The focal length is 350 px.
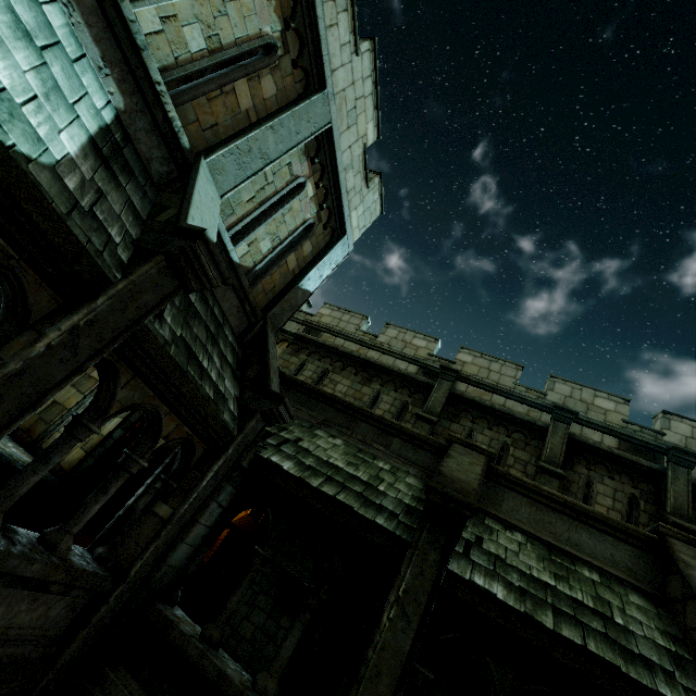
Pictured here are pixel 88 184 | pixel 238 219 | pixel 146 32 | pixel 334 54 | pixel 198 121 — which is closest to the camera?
pixel 88 184

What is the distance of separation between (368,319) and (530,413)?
6790 millimetres

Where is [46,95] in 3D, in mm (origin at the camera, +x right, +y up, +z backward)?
(-2534, 2123, -2922)

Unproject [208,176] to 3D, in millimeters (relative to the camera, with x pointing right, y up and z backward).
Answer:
(-2050, 2513, -5105)

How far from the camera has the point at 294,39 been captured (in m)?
6.09

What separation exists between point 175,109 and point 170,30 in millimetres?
835

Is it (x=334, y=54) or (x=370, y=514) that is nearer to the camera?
(x=370, y=514)

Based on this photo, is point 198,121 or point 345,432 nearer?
point 198,121

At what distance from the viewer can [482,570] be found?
4.92 metres

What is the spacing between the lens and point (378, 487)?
235 inches

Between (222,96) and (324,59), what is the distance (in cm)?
248

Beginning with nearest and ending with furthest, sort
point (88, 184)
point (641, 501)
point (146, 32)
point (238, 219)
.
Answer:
1. point (88, 184)
2. point (146, 32)
3. point (238, 219)
4. point (641, 501)

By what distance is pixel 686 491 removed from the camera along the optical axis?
876 cm

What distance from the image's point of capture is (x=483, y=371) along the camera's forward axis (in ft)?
38.9

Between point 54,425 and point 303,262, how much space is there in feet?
33.2

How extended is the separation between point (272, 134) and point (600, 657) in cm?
870

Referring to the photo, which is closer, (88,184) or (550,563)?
(88,184)

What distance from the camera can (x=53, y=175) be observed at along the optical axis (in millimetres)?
2824

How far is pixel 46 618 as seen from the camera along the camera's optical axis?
4.06 m

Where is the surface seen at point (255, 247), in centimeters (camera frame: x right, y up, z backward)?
(-183, 199, -687)

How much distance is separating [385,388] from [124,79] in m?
10.1

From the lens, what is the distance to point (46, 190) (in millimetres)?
2715

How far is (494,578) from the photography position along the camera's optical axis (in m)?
4.83
